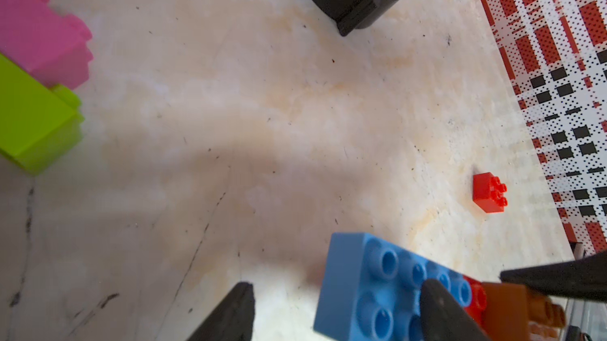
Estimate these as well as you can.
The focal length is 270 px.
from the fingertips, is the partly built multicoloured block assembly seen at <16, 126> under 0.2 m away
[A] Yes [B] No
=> [A] Yes
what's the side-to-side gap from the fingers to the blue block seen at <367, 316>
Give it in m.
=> 0.010 m to the right
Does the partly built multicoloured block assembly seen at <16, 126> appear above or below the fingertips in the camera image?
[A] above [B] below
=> [A] above
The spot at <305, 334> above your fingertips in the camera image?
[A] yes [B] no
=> [B] no
